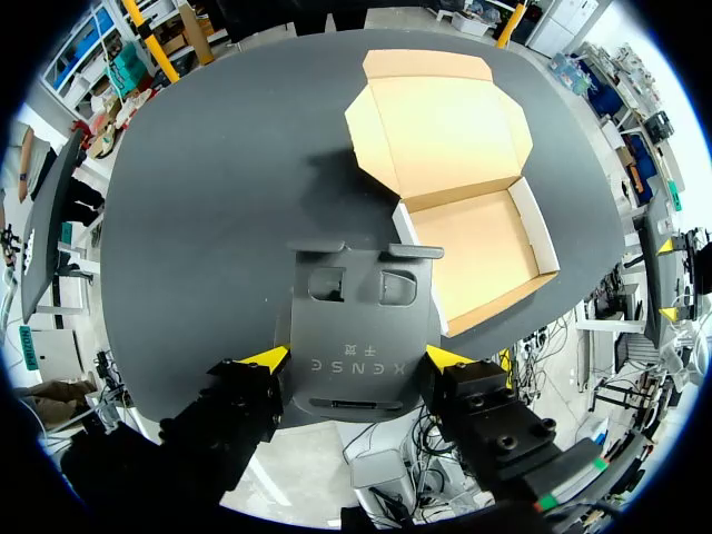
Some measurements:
* **the spot at <263, 85> depth from viewpoint:** 0.296 m
* **the spot at <177, 188> z distance from camera:** 0.260 m
* **the spot at <401, 290> depth estimate:** 0.098 m
* **the spot at <369, 236> depth from viewpoint:** 0.264 m
* **more remote of the spot at <213, 105> and the spot at <196, 384>:** the spot at <213, 105>
* **the spot at <179, 136> camera depth:** 0.274 m
